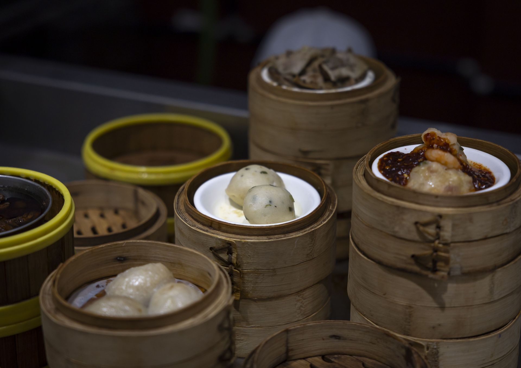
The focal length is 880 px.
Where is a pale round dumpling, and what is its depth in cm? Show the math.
Location: (139, 282)
Opposite edges: (106, 292), (171, 272)
Apparent span = √((171 − 106)² + (292 − 272)²) = 68 px
True span ≈ 5.1 cm
Distance from the camera = focal length × true span ÷ apparent span = 880 × 5.1 ÷ 68 = 66.0 cm
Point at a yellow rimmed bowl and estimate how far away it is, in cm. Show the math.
Location: (155, 152)
Opposite edges: (82, 155), (231, 148)
Apparent span = √((231 − 82)² + (155 − 148)²) = 149 px
True span ≈ 18.1 cm
Distance from the camera = focal length × true span ÷ apparent span = 880 × 18.1 ÷ 149 = 106.9 cm
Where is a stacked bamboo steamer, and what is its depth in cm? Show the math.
Location: (323, 129)
Opposite edges: (249, 122), (393, 136)
Apparent span = √((393 − 249)² + (136 − 122)²) = 145 px
True span ≈ 14.2 cm
Distance from the camera = focal length × true span ÷ apparent span = 880 × 14.2 ÷ 145 = 86.2 cm
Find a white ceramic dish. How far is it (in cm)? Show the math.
Location: (472, 156)
Opposite edges: (376, 157), (509, 170)
Apparent span = √((509 − 376)² + (170 − 157)²) = 134 px
True span ≈ 10.6 cm
Distance from the camera = focal length × true span ÷ apparent span = 880 × 10.6 ÷ 134 = 69.6 cm
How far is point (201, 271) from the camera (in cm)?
68.4
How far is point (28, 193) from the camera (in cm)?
74.1
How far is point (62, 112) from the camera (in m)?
1.188
